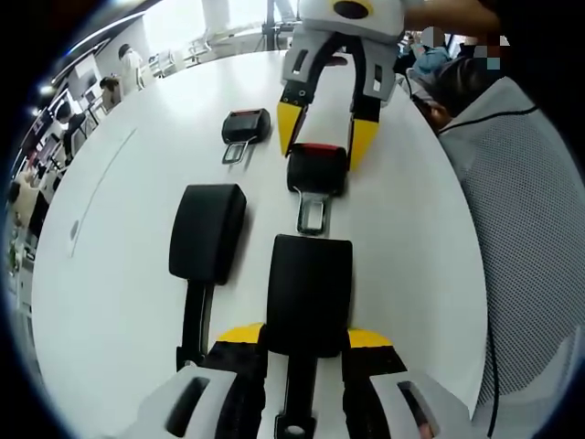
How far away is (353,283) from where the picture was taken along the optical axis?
0.445 feet

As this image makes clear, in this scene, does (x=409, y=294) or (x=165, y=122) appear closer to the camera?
(x=409, y=294)

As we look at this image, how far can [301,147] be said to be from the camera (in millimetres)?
158

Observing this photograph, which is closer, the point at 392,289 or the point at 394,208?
the point at 392,289

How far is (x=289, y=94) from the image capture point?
0.134 metres

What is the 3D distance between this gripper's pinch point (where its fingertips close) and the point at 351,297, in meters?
0.039

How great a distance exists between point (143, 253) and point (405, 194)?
10.33 inches

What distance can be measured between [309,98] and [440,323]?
22.2 cm

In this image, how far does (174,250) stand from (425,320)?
0.661 ft

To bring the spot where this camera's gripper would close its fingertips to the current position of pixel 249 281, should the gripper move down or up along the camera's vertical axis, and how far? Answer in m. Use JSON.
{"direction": "up", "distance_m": 0.023}

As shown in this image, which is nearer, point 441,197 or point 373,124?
point 373,124

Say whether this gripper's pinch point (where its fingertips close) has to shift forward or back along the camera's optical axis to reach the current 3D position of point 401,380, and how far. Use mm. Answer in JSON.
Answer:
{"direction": "back", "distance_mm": 68}

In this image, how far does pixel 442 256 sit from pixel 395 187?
82 millimetres

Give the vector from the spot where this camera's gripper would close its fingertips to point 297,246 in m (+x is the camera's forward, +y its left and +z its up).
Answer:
(0.002, 0.005, 0.051)

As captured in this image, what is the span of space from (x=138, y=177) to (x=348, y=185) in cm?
26.0

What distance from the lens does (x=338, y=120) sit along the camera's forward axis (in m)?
0.214

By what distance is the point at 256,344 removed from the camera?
87 millimetres

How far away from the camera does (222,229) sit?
0.124 m

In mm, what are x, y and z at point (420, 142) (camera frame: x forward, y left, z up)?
(206, -165, 125)

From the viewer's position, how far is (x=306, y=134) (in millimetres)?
200

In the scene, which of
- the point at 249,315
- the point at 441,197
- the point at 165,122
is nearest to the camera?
the point at 249,315

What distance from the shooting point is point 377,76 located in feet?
0.372

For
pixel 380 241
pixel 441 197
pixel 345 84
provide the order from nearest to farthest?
pixel 380 241
pixel 441 197
pixel 345 84

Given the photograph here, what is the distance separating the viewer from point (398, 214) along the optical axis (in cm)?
16.0

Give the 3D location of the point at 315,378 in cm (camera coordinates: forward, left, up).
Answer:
(10.7, -1.1, -10.1)

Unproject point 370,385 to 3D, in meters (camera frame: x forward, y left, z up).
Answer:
(0.048, -0.024, -0.052)
